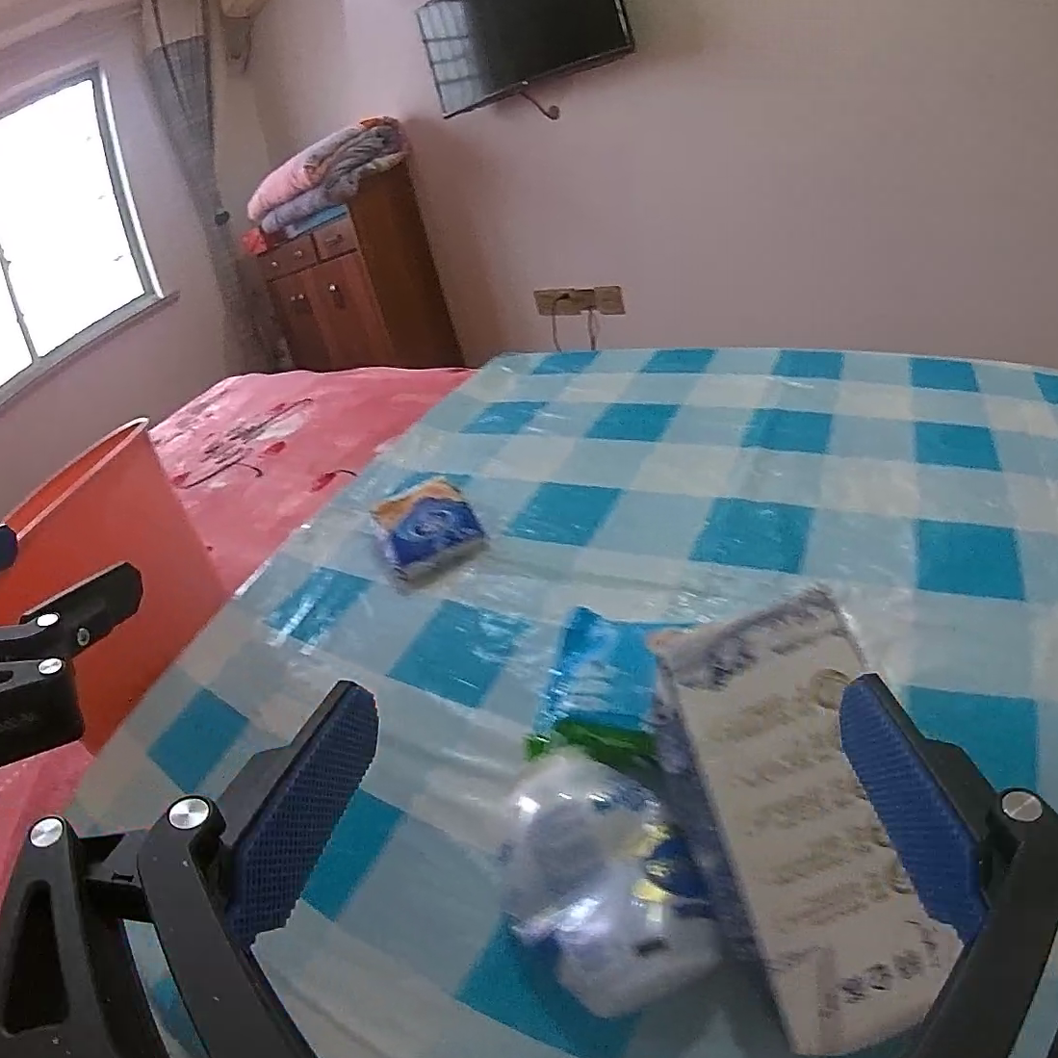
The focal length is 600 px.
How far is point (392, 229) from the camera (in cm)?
184.4
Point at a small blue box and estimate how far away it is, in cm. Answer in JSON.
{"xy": [432, 528], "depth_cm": 33.2}
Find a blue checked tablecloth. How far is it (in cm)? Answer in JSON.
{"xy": [947, 550], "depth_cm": 26.4}
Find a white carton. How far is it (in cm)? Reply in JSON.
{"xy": [803, 810], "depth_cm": 13.8}
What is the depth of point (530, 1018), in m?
0.134
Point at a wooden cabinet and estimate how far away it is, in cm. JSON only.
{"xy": [350, 280], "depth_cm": 189.6}
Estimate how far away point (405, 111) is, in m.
1.657
